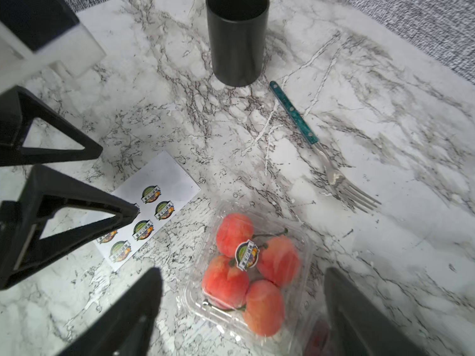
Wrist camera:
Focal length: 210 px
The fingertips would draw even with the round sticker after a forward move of 7.7 centimetres.
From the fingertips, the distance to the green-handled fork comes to 23.2 centimetres.
